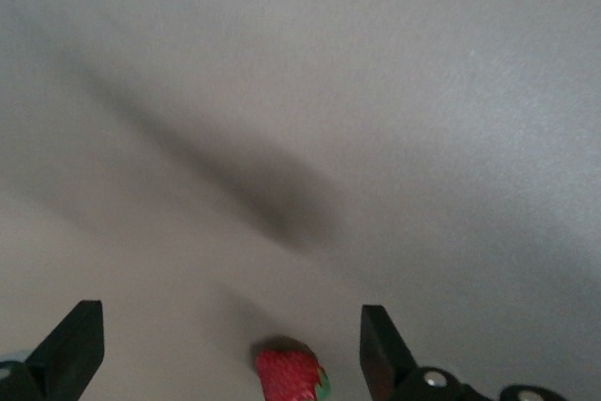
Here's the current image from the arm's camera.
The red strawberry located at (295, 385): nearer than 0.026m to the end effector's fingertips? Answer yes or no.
no

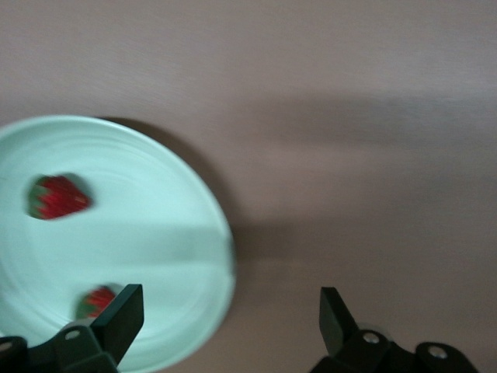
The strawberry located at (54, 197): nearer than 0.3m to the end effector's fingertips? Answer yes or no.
yes

